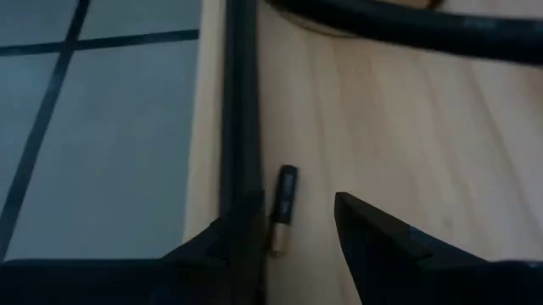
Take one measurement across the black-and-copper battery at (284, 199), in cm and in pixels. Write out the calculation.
Physical size: about 4.1 cm
Endpoints: (275, 255), (290, 165)
Size in the image = sqrt((290 - 275)^2 + (255 - 165)^2) = 91 px
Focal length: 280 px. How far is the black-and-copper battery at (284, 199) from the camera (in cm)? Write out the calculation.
Depth = focal length * physical size / size in the image = 280 * 4.1 / 91 = 12.6 cm
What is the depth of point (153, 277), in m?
0.034
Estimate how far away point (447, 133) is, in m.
0.140
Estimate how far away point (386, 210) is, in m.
0.127
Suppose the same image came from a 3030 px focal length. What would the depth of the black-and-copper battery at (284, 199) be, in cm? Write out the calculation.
Depth = focal length * physical size / size in the image = 3030 * 4.1 / 91 = 136.5 cm
